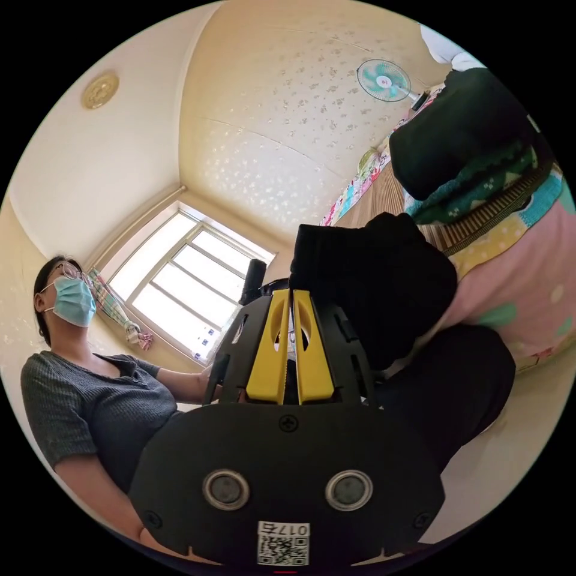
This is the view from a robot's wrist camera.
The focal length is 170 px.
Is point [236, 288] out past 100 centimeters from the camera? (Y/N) Y
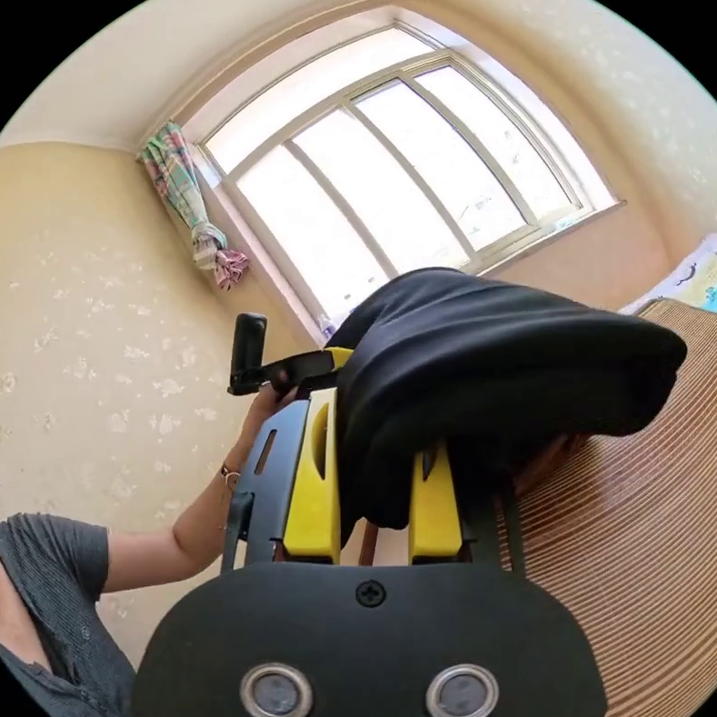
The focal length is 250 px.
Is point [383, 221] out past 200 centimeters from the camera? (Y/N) N
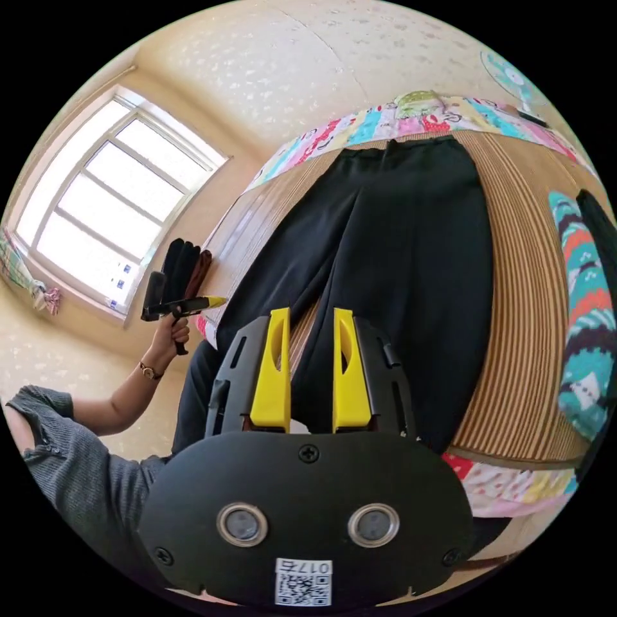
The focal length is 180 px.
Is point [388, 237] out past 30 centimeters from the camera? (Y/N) N
